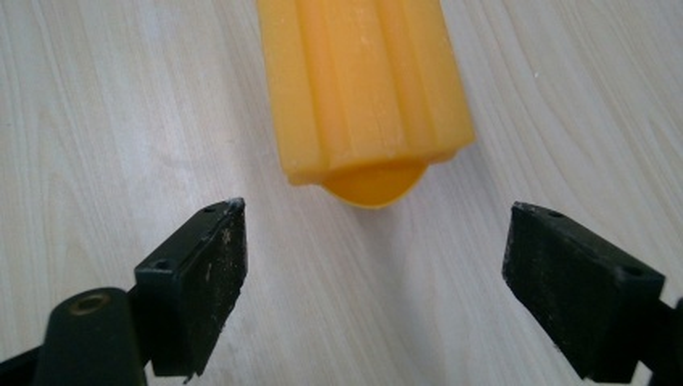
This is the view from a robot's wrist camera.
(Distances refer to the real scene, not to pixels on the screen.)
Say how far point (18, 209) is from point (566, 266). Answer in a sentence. In the real scene, point (18, 209) and point (566, 266) are separated by 268 mm, point to point.
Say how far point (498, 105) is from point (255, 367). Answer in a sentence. In the real scene, point (498, 105) and point (255, 367) are separated by 212 mm, point to point.
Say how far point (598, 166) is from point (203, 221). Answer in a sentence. In the real scene, point (598, 166) and point (203, 221) are separated by 233 mm, point to point.
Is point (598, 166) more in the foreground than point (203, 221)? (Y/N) N
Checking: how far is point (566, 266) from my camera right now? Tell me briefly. Point (566, 266) has a depth from the camera of 74 mm.
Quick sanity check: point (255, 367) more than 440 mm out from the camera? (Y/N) N
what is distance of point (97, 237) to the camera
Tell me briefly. From the lens, point (97, 237) is about 200 mm away.
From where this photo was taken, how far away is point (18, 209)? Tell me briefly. Looking through the camera, point (18, 209) is about 202 mm away.
